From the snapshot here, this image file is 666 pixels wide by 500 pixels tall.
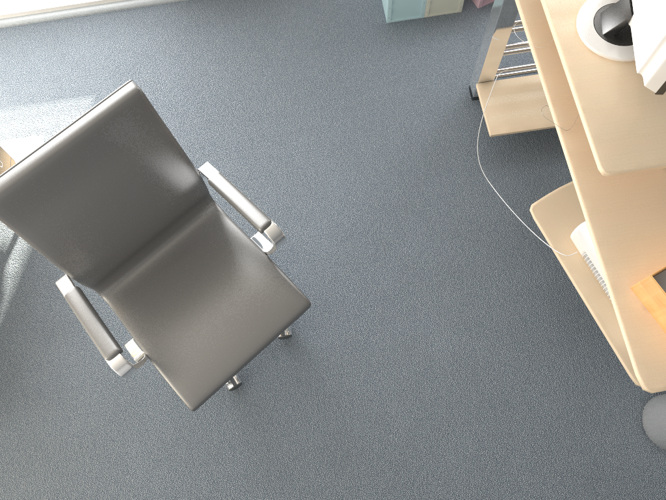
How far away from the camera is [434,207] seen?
2.48 m

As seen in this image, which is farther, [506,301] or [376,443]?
[506,301]

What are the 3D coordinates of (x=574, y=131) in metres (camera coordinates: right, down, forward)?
(0.73, -0.36, 1.75)

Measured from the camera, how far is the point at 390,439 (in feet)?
7.12

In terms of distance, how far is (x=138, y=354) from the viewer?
5.87 feet

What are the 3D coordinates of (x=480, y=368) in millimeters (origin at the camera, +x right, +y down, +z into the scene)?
(573, 459, 2242)

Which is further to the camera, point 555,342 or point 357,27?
point 357,27

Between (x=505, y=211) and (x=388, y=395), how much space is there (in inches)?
36.3

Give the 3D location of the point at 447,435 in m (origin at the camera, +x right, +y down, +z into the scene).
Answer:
(0.43, 0.69, 2.16)

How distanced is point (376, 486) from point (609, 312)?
1.04m

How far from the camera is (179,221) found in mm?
1910

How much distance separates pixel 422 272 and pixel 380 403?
55 centimetres

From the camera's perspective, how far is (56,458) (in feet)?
7.21

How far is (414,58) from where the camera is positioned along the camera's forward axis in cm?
274

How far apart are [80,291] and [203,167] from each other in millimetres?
514

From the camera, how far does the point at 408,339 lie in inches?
90.3

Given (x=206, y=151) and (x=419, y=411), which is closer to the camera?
(x=419, y=411)

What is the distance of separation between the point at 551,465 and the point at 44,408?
76.6 inches

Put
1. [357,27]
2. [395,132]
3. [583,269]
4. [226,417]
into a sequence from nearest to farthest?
[583,269] < [226,417] < [395,132] < [357,27]

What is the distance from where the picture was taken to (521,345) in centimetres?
227

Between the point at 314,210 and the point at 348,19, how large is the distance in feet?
3.37

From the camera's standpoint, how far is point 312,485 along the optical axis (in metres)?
2.13

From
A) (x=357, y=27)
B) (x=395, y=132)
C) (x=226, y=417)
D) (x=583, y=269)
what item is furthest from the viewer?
(x=357, y=27)
